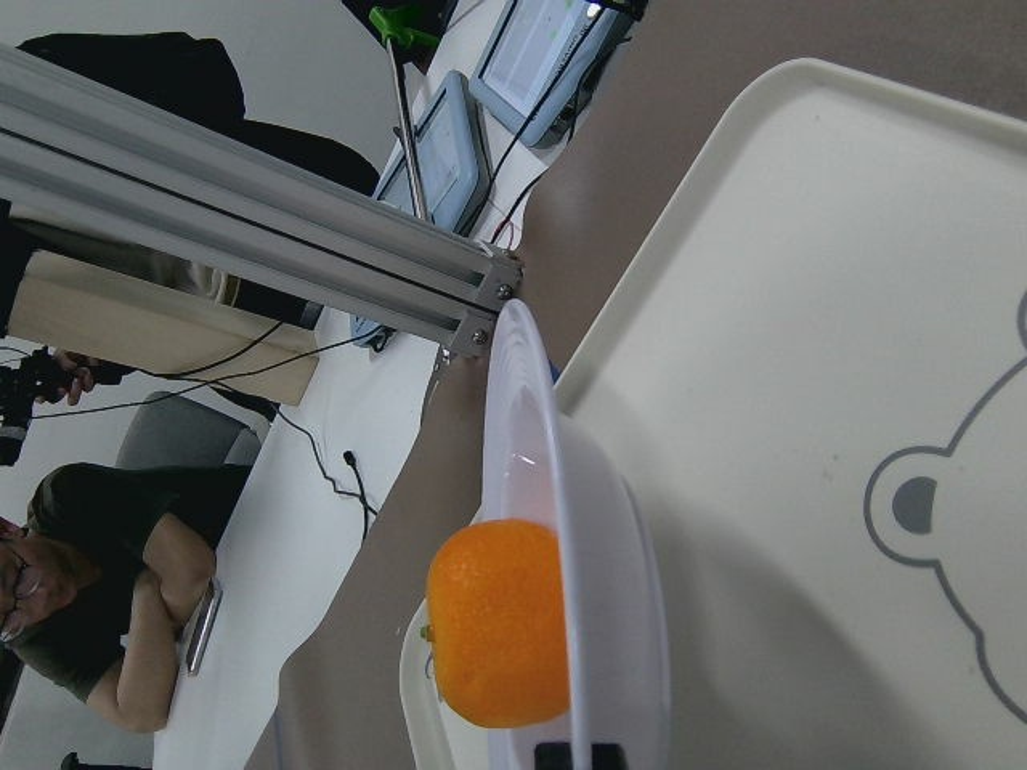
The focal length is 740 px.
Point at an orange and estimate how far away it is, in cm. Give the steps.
Position in the image: (498, 637)
Endpoints: (488, 522), (503, 727)
Apparent size = √((503 - 488)² + (727 - 522)²) = 206 px
True size ≈ 5.5 cm
Distance from the camera = focal length · true size / apparent size = 740 · 5.5 / 206 = 19.8 cm
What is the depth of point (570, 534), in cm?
15.6
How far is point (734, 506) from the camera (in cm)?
27.6
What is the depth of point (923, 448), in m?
0.224
